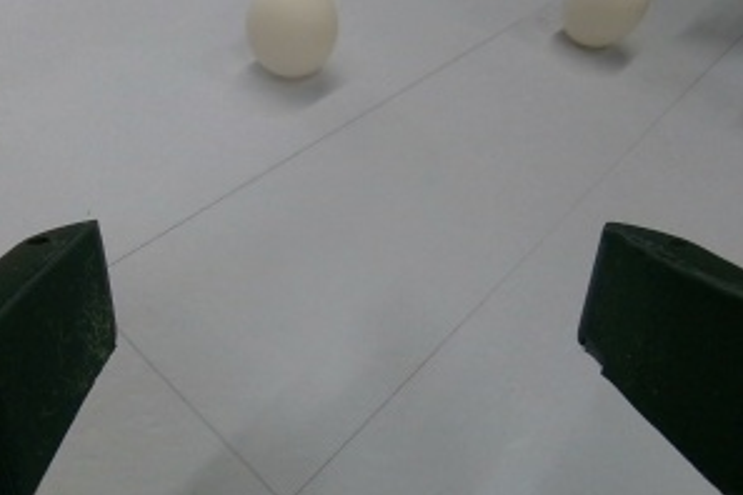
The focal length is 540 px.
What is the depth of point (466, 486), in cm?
14.0
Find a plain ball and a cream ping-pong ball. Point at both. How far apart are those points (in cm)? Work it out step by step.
Plain ball: at (601, 26), depth: about 26.6 cm
Cream ping-pong ball: at (291, 21), depth: about 22.0 cm
Difference in the image plane: about 15.3 cm
Depth difference = 26.6 - 22.0 = 4.6 cm
Total distance = sqrt(difference in the image plane^2 + depth difference^2) = sqrt(15.3^2 + 4.6^2) = 16.0 cm
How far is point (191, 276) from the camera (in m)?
0.172
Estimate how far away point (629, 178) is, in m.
0.224
